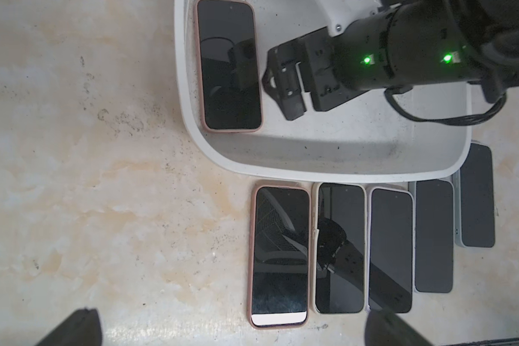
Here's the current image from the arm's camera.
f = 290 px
From the tips of the fingers, how far forward along the approach axis is the phone at <229, 76>? (Unit: inches) Format: JSON
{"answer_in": 10.5}
Give the lateral move that would center the gripper on the phone at <229, 76>. (Unit: inches) Format: JSON Count right as positive.
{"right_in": 0.4}
